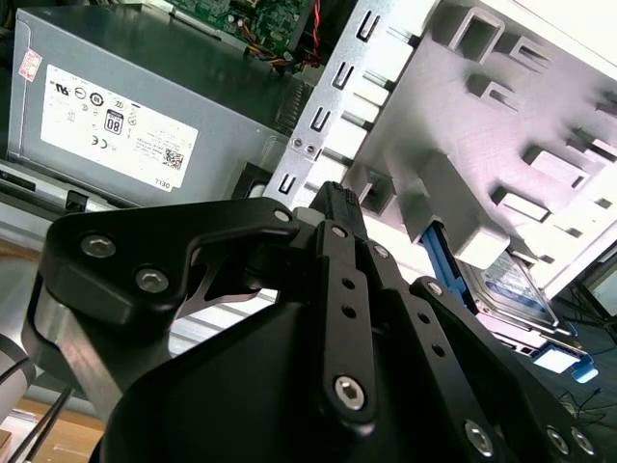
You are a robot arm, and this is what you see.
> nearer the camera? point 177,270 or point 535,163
point 177,270
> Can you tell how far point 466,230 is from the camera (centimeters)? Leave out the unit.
25.1
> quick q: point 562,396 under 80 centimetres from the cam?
no
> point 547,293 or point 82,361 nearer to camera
point 82,361
